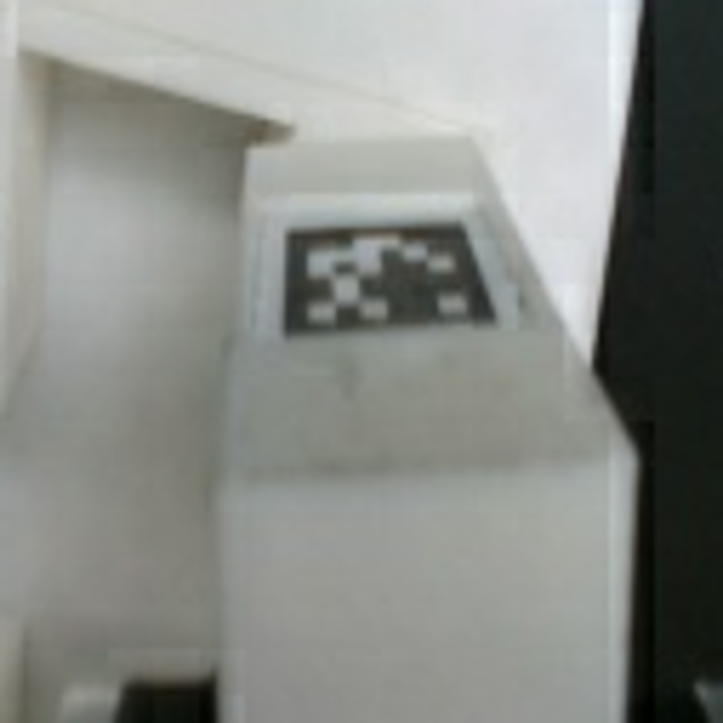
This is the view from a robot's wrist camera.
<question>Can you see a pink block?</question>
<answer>nope</answer>
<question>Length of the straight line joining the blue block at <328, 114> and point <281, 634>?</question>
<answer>no blue block in view</answer>
